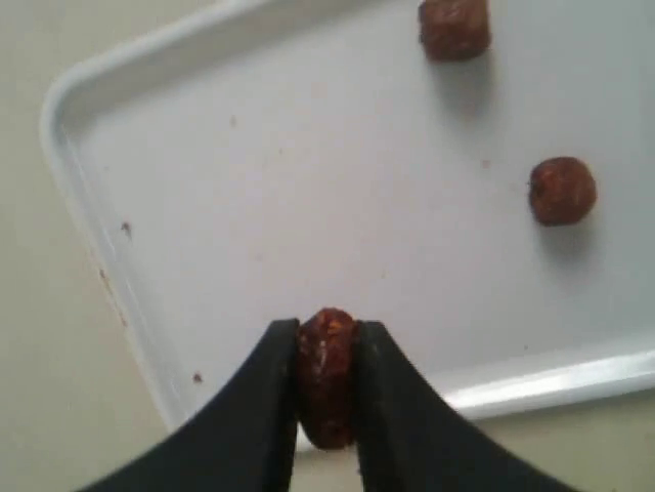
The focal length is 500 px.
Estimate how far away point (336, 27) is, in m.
0.20
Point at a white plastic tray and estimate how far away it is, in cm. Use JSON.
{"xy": [292, 166], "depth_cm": 21.9}
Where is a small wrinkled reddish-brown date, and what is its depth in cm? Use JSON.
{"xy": [325, 338], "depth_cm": 10.7}
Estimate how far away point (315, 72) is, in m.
0.21
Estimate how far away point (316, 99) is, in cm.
21.0
